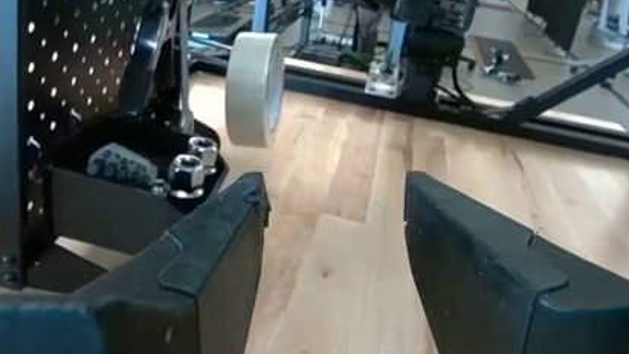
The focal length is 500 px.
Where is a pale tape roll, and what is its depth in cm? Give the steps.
Pixel: (255, 64)
Edges: (250, 145), (258, 34)
Apparent size = sqrt((258 - 250)**2 + (145 - 34)**2) = 111 px
True size ~ 10.6 cm
Distance = focal length * true size / apparent size = 500 * 10.6 / 111 = 47.7 cm
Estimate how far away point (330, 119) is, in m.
0.707
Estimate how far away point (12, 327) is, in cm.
3.5
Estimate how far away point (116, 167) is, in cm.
31.9
